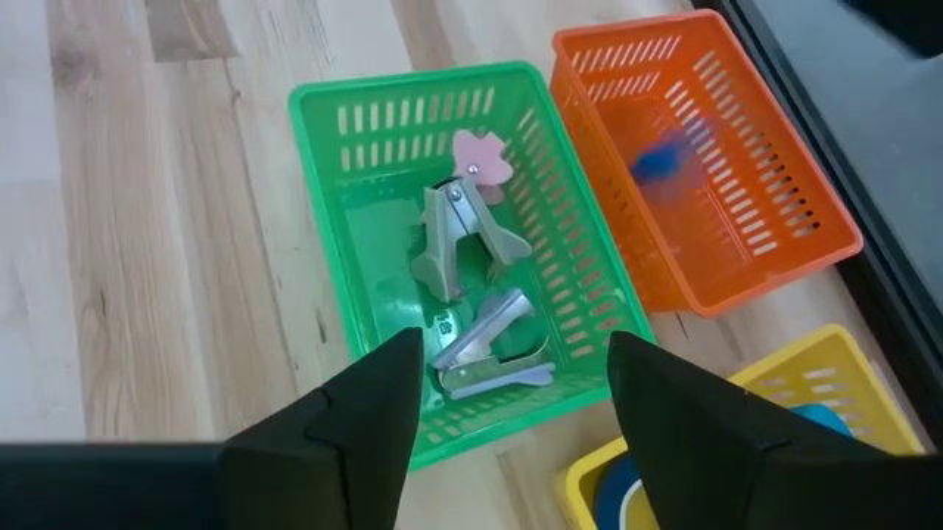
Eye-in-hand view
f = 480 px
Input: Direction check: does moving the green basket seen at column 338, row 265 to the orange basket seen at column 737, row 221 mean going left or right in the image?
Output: Right.
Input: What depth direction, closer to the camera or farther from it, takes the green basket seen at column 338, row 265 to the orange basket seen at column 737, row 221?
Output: Farther.
